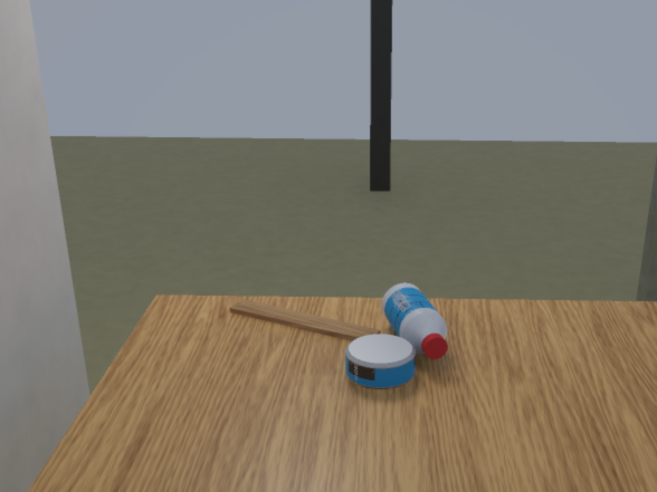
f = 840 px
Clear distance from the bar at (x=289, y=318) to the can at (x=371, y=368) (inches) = 1.4
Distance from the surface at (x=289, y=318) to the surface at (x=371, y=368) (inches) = 8.5
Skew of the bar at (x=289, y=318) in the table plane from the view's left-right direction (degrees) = 30
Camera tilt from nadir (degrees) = 70
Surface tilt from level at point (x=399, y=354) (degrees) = 1
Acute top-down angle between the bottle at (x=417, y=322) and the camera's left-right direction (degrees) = 78
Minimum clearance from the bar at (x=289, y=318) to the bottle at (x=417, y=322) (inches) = 0.6
